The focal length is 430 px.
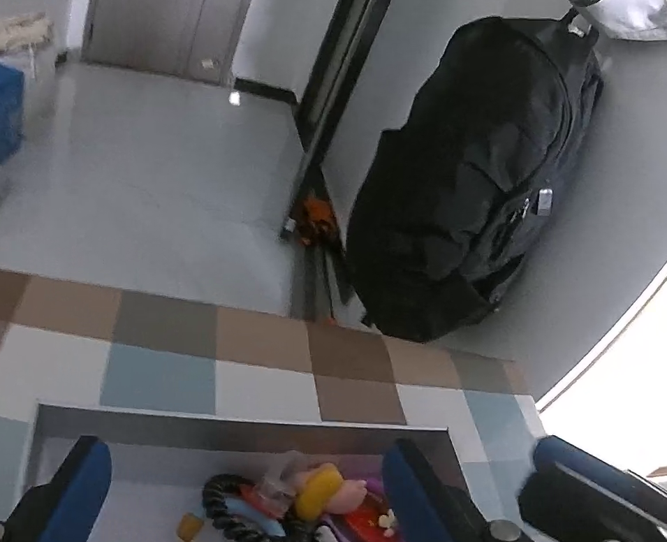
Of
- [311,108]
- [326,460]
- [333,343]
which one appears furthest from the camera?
[311,108]

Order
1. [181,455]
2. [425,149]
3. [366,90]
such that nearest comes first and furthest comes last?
[181,455] → [425,149] → [366,90]

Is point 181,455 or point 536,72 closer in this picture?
point 181,455

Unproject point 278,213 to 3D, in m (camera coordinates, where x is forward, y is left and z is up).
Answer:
(1.279, 0.161, 0.173)

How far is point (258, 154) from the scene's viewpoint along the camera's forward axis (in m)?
1.59

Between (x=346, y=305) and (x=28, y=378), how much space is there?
843mm

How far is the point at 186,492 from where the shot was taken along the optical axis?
6.62 inches

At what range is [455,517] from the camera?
3.02 inches

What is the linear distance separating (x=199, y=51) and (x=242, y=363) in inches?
89.15

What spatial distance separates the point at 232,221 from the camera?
1150 mm

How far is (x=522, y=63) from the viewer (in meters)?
0.39

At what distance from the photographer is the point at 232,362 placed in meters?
0.25

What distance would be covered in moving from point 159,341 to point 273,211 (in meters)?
1.07

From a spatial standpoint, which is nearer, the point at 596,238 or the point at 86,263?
the point at 596,238

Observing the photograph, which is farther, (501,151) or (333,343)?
(501,151)

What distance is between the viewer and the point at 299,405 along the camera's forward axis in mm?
244

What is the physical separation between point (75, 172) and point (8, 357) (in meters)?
1.10

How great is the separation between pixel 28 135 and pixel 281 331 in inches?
52.90

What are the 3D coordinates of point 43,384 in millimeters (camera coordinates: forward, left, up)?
(178, 146, -55)

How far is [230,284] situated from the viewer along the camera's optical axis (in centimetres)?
94.9

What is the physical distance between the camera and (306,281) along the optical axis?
3.487ft

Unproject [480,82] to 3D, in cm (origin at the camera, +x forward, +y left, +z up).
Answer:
(44.4, -17.7, 21.9)

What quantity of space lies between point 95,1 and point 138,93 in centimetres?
71.0
